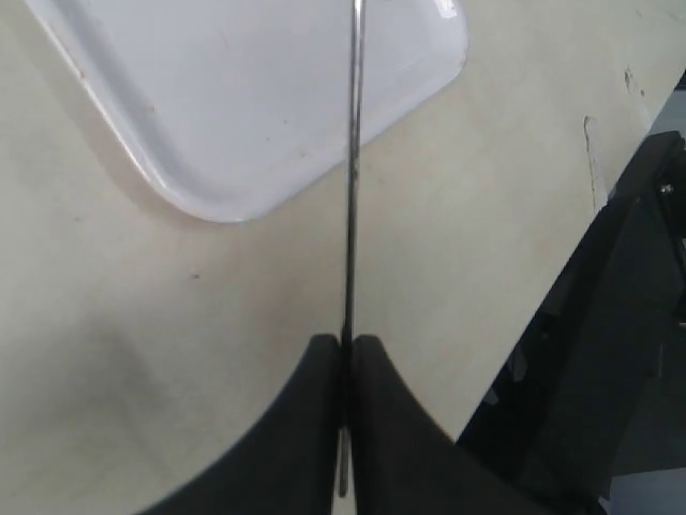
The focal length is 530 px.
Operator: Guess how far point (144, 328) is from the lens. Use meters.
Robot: It's about 0.154 m away.
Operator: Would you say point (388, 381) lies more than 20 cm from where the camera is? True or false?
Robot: false
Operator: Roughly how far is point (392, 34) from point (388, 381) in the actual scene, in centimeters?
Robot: That's roughly 18.9 cm.
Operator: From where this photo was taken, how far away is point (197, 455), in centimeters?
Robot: 16.1 cm.
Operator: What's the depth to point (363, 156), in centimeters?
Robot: 22.3 cm.
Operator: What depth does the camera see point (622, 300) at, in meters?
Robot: 0.381 m from the camera.
